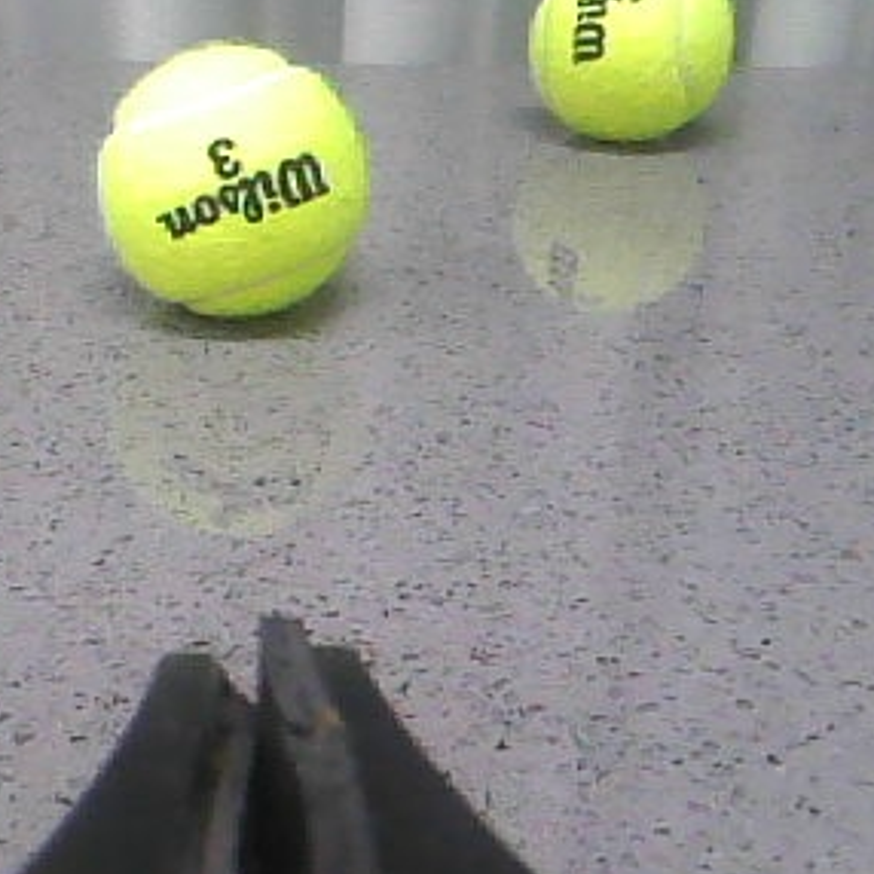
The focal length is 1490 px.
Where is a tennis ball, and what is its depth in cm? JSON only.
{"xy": [227, 181], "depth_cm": 35.2}
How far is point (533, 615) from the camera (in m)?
0.266
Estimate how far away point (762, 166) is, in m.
0.508
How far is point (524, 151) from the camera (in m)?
0.525
